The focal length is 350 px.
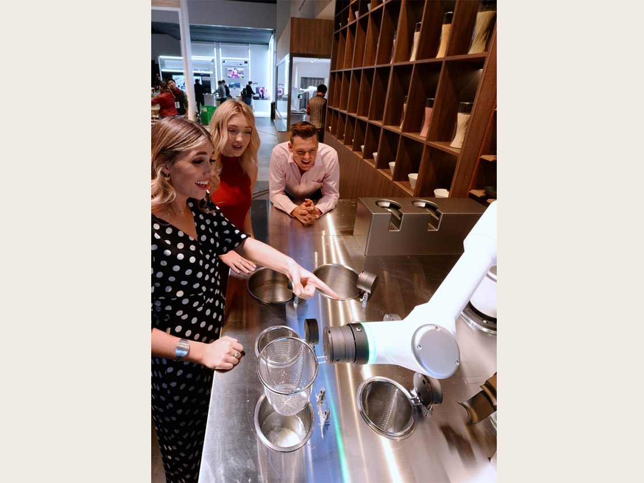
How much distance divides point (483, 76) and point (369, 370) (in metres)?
1.79

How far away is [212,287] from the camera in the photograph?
128 centimetres

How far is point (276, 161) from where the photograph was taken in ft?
8.89

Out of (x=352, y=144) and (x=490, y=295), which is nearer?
(x=490, y=295)

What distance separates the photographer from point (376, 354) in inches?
29.0

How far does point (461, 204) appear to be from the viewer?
5.92 feet

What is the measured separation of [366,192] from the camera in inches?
168

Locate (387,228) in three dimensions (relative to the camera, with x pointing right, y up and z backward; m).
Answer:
(0.31, 0.06, -1.67)

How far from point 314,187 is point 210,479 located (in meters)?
2.32

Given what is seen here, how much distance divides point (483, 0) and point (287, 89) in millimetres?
7973

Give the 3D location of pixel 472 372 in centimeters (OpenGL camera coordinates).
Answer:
(44, -39, -103)

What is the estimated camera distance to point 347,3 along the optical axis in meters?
5.44

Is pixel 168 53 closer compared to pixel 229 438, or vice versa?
pixel 229 438

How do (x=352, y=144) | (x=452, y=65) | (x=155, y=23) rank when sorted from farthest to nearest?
(x=155, y=23) → (x=352, y=144) → (x=452, y=65)

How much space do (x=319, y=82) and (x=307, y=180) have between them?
24.2ft

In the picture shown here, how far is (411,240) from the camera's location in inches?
67.5

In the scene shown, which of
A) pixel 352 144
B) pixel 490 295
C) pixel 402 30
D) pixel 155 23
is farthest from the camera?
pixel 155 23

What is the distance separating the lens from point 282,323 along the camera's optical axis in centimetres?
120

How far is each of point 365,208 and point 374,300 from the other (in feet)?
1.81

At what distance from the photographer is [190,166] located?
1.18 metres

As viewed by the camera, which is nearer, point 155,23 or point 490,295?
point 490,295

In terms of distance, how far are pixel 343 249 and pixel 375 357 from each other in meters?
1.06

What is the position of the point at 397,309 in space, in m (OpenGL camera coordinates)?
(0.28, -0.26, -1.31)
